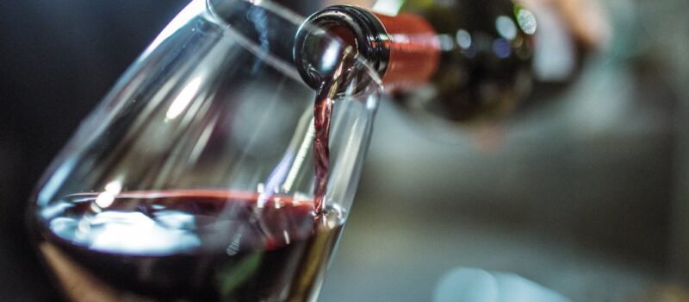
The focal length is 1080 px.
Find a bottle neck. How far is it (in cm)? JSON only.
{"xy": [381, 43], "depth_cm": 34.9}
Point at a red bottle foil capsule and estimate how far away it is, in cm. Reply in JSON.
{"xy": [409, 51], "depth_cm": 37.9}
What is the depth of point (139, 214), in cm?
30.3
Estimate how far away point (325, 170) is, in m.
0.316
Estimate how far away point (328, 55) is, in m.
0.312
